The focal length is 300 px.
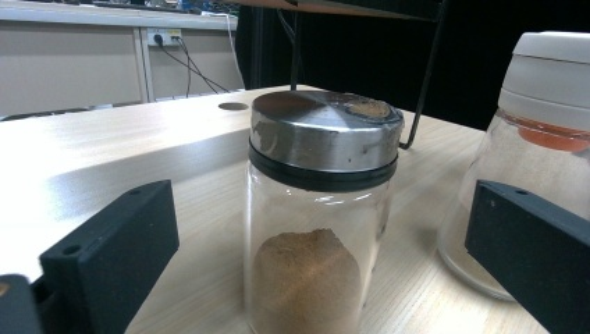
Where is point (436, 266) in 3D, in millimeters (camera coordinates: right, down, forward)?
(93, 65, 198)

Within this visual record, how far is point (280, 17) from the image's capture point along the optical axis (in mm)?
1300

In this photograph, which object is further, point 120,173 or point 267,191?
point 120,173

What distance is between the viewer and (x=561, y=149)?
0.137 metres

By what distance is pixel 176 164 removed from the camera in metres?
0.302

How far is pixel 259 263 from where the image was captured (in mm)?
122

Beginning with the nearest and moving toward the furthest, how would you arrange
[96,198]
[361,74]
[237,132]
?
[96,198] < [237,132] < [361,74]

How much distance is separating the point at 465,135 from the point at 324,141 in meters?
0.457

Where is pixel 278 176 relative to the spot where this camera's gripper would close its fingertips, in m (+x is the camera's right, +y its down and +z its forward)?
(-0.015, -0.005, -0.013)

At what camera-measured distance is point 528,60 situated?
0.139 metres

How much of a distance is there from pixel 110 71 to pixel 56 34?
0.740ft

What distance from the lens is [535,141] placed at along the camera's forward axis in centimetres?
14.2

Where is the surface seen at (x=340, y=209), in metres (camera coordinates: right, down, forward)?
(0.015, 0.014, 0.101)

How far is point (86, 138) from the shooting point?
34.1 centimetres

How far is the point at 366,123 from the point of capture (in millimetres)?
96

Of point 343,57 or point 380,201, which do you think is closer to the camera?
point 380,201

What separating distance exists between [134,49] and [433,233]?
1.565 m

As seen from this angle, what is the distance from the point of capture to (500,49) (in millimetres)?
874

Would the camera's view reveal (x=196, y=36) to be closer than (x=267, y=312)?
No

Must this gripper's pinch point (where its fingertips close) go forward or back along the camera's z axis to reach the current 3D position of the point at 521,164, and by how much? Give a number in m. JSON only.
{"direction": "forward", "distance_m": 0.034}

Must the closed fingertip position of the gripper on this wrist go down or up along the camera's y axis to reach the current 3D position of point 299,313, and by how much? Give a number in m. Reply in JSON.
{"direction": "down", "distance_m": 0.052}

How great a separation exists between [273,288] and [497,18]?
1.069 m

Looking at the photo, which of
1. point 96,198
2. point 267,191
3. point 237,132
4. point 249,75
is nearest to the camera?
point 267,191

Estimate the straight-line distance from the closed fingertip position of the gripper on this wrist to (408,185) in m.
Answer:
0.214

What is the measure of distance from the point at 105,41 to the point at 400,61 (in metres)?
1.236

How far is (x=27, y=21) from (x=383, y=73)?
133.9 centimetres

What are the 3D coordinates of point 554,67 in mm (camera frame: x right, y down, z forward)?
(110, -42, 127)
